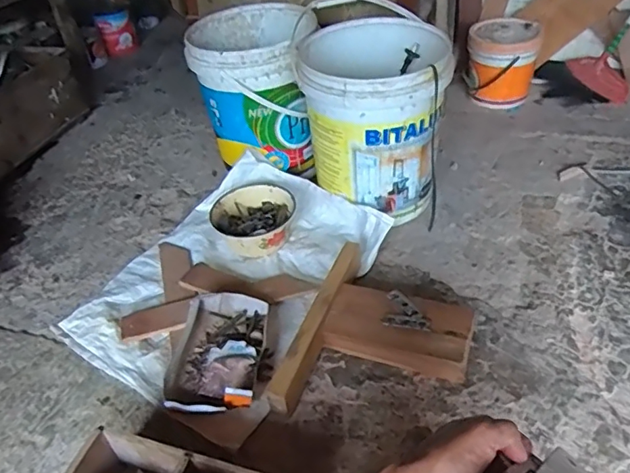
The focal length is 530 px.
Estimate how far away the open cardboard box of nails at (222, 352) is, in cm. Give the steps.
Edge pixels: (216, 292), (216, 413)
Physical size ~ 21.1 cm
Size in the image = 413 - 292 = 121 px
Distance = focal length * physical size / size in the image = 530 * 21.1 / 121 = 92.4 cm
